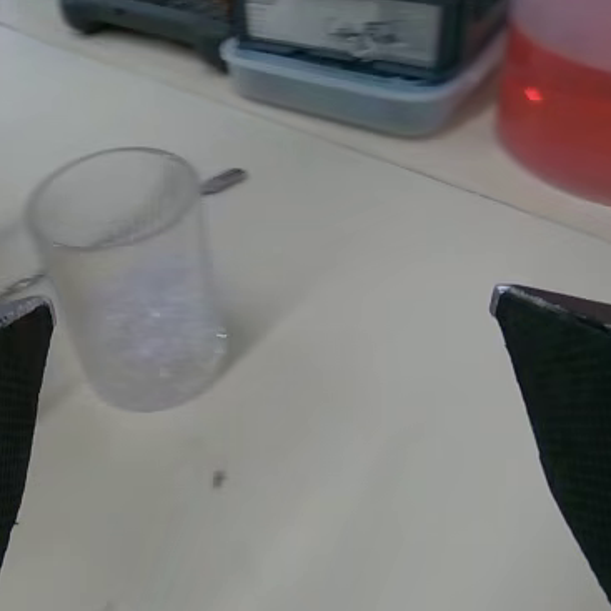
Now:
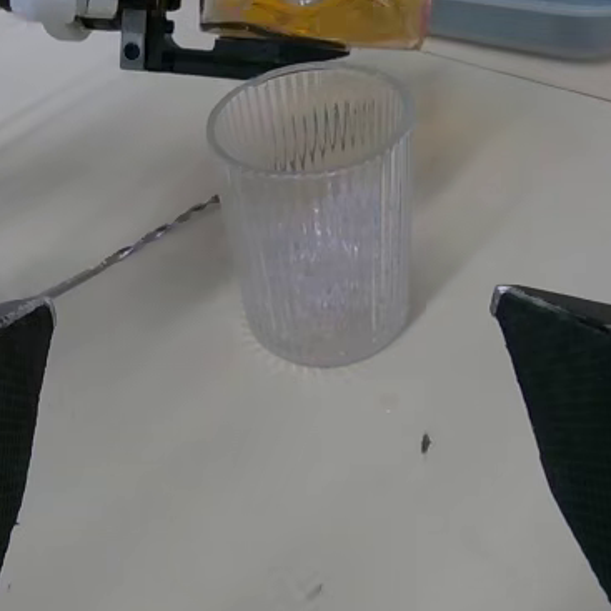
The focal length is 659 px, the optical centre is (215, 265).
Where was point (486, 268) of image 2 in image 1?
[298, 323]
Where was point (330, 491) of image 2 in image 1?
[136, 521]
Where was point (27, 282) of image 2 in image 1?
out of view
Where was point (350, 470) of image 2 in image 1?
[156, 502]
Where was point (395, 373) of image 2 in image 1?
[207, 416]
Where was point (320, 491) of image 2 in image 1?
[128, 521]
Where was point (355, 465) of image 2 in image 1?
[161, 497]
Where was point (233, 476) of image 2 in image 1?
[55, 510]
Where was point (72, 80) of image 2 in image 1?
out of view
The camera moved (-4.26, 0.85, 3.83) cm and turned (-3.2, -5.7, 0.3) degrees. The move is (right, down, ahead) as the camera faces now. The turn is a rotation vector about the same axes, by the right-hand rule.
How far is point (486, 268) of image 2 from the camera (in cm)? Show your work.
In image 1: (298, 323)
Lens distortion: small
With the camera's turn undone = (298, 323) rotated by (3.2, 5.7, -0.3) degrees = (366, 286)
Disparity in x = 366 − 486 = -120 px
Pixels from centre = 366 − 215 = 151 px
Depth = (focal length × move right − pixels from centre × move ahead) / disparity = (659 × (-4.26) − 151 × 3.83) / (-120) = (-2807.34 − 578.33) / (-120) = -3385.67 / (-120) = 28.2 cm
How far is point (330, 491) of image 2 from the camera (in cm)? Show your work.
In image 1: (136, 521)
Lens distortion: small
With the camera's turn undone = (136, 521) rotated by (3.2, 5.7, -0.3) degrees = (204, 478)
Disparity in x = 204 − 330 = -126 px
Pixels from centre = 204 − 215 = -11 px
Depth = (focal length × move right − pixels from centre × move ahead) / disparity = (659 × (-4.26) − (-11) × 3.83) / (-126) = (-2807.34 − (-42.13)) / (-126) = -2765.21 / (-126) = 21.9 cm
